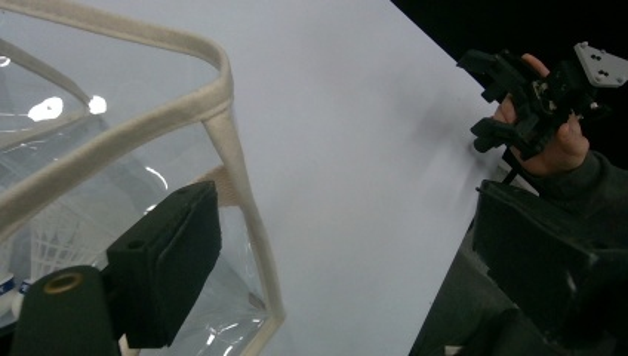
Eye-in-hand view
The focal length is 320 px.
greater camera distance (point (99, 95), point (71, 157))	point (99, 95)
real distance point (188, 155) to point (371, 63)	30.2 cm
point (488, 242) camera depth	8.7 cm
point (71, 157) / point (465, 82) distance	59.2 cm
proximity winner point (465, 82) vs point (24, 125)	point (24, 125)
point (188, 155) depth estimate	30.0 cm
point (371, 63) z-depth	47.1 cm
